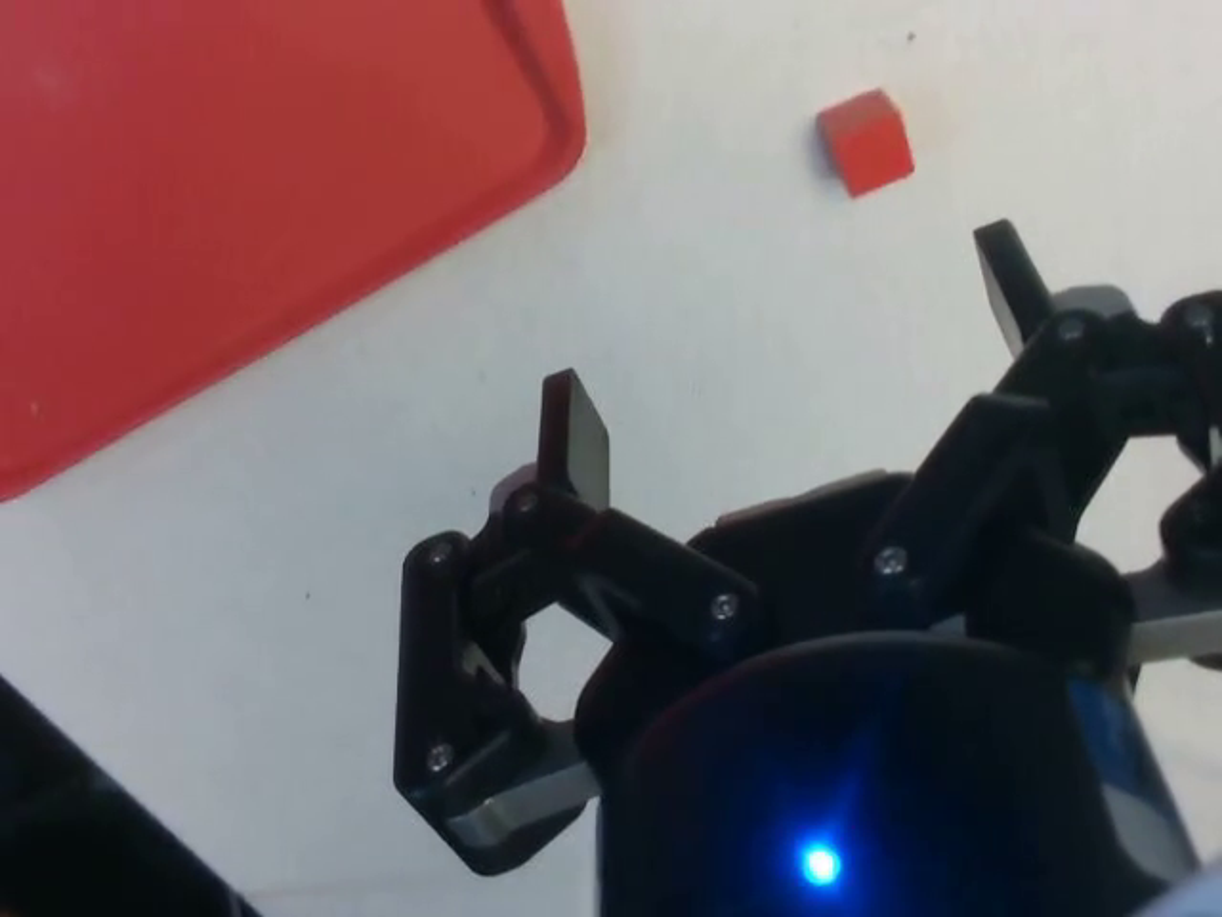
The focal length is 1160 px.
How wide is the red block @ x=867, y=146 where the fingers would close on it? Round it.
0.03 meters wide.
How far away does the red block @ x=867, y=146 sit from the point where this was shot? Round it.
The depth is 0.48 meters.
